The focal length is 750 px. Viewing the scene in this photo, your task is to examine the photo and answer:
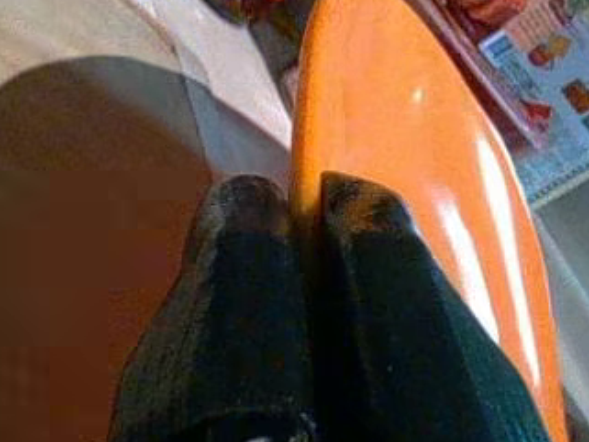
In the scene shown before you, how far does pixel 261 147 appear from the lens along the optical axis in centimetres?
29.6

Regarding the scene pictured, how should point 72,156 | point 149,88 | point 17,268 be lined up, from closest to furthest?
point 17,268 → point 72,156 → point 149,88

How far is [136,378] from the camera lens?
6.9 centimetres

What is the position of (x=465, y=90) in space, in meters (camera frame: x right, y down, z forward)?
(0.056, -0.044, 0.250)

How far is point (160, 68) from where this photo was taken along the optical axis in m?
0.253

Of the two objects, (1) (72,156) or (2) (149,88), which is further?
(2) (149,88)

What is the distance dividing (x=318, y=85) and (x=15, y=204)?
80mm

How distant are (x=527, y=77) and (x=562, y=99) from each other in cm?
2.4

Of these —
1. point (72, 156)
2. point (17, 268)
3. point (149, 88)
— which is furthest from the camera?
point (149, 88)

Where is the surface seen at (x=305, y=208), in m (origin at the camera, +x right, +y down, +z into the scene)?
(0.001, -0.002, 0.091)

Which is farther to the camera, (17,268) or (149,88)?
(149,88)

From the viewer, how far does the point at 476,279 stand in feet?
0.813

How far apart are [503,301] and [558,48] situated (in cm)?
24.2

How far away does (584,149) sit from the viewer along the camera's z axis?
457 millimetres

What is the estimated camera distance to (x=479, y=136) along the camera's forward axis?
0.255 metres

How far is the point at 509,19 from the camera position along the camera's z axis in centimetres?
34.3

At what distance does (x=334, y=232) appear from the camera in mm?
82

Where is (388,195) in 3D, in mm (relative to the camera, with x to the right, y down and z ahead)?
(11, -3, 89)

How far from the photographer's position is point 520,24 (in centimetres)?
34.7

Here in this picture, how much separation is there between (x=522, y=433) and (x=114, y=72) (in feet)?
0.607

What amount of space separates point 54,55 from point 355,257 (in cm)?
15.0

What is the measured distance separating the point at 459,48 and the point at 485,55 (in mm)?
42
